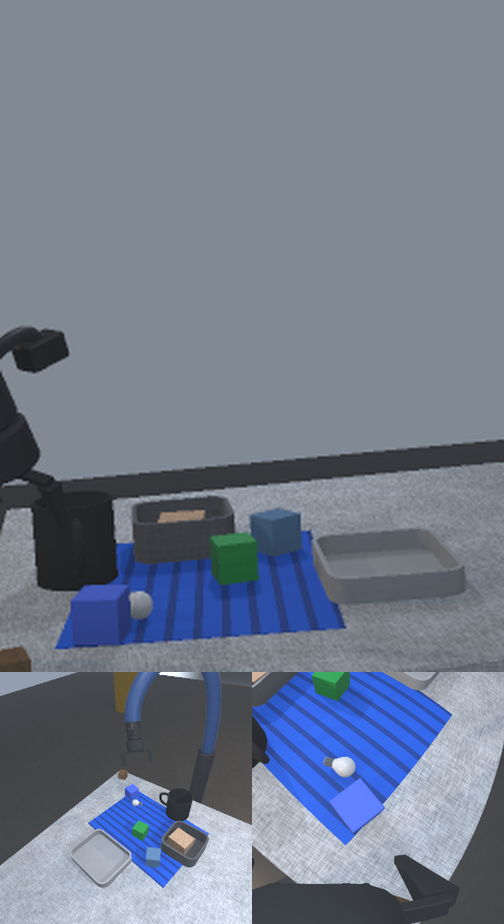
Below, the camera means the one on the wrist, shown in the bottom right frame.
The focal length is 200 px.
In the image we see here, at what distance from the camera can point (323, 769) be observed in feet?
0.841

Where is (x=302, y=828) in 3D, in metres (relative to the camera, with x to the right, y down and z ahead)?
(-0.092, 0.039, 0.238)

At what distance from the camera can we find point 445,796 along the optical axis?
0.269m

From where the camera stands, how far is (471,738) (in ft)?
0.967

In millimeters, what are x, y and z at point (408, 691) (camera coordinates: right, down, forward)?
(56, -171, 300)

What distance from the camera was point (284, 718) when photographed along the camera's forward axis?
0.266 metres

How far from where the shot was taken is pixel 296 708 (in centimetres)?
27.2

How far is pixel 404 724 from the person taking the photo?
285mm

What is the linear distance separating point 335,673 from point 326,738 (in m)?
0.096

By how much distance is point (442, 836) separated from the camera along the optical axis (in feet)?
0.843

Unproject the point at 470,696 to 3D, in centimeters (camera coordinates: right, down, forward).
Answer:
(17.9, -17.6, 31.7)

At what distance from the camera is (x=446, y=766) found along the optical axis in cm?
27.8

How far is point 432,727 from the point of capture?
289 mm
